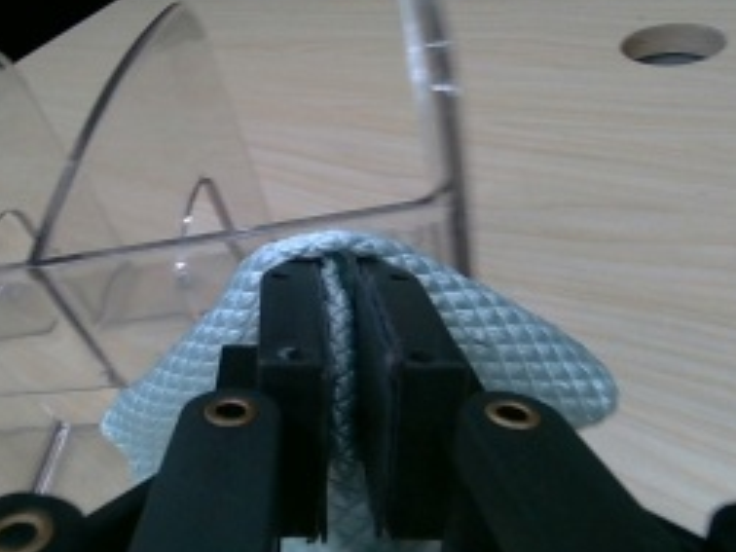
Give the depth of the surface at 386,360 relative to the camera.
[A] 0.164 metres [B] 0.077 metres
B
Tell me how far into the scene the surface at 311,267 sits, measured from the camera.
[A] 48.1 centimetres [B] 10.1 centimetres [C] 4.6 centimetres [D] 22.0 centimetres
B
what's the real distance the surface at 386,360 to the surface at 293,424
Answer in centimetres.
1.3 centimetres
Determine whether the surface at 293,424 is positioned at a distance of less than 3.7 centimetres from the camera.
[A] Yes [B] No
B
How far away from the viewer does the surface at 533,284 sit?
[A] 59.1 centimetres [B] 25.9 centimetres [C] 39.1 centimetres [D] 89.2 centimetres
B
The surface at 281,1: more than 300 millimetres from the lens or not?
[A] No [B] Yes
B
